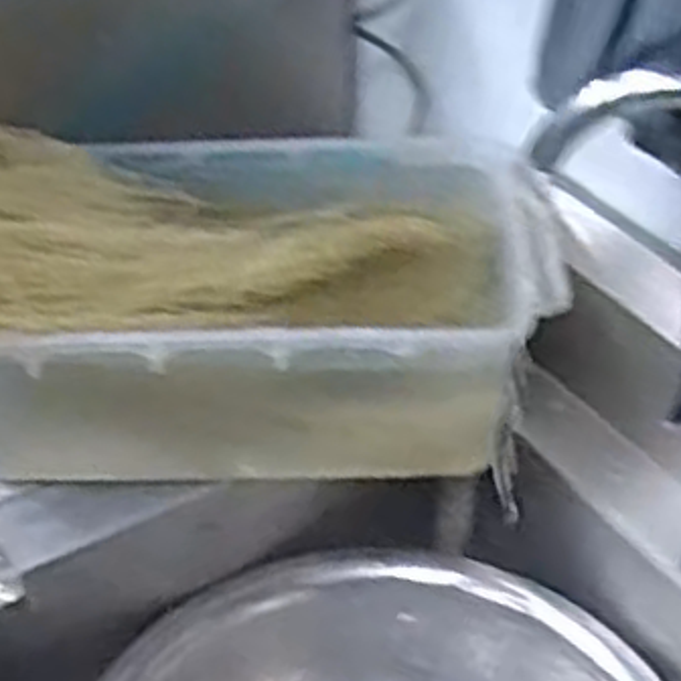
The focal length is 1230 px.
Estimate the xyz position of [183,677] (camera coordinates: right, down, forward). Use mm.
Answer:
(-129, 275, 976)

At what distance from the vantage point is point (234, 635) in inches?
39.08

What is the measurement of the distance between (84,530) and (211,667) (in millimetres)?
173

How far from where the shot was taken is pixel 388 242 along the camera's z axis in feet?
3.200

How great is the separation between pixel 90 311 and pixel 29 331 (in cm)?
5.7

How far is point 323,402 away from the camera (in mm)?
900

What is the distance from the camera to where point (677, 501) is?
0.984 meters

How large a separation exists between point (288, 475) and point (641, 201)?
0.336 meters

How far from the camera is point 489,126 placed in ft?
3.721

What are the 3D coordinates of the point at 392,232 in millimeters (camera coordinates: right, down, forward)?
(40, -83, 979)

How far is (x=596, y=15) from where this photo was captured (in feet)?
2.480

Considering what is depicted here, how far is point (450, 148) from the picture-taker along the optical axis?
3.568ft

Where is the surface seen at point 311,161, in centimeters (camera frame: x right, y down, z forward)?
(-2.5, -14.9, 106.9)

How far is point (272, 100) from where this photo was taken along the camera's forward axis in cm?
122.3

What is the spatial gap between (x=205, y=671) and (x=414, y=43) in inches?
23.28

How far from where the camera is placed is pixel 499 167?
3.526ft
